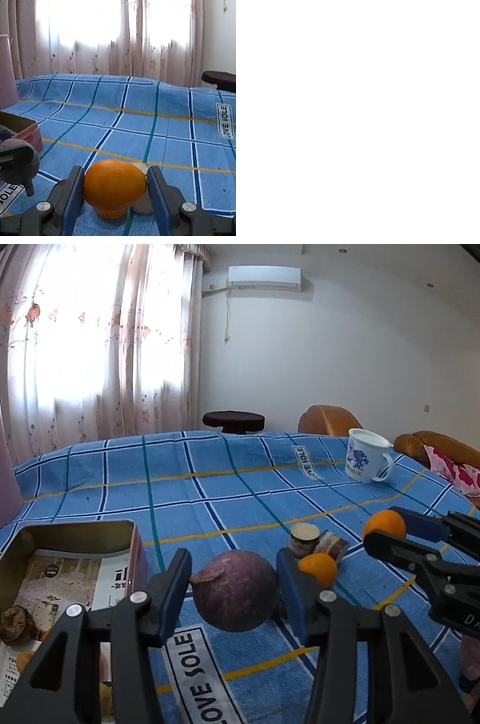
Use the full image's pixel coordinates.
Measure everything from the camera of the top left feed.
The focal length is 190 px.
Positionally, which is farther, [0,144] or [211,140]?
[211,140]

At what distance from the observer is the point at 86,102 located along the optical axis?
0.459 metres

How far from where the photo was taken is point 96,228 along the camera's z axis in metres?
0.164

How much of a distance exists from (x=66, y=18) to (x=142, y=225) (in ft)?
4.110

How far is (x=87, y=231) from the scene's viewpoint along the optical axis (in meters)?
0.160

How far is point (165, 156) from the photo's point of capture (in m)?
0.274

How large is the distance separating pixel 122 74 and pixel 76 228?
55.43 inches

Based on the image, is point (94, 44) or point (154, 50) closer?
point (94, 44)

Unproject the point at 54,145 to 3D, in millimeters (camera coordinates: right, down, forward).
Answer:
(-107, 46, 302)

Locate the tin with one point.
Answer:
[21, 124]

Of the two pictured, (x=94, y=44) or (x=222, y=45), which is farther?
(x=222, y=45)

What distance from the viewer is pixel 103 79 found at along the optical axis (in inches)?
19.00

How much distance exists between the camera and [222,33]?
6.524ft

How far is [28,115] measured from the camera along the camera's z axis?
415 millimetres

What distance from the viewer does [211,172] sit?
0.232m

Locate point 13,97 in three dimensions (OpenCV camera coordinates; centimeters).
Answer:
(-31.6, -6.5, 49.9)

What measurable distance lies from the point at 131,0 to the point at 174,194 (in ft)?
5.124

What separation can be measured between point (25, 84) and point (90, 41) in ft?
2.819
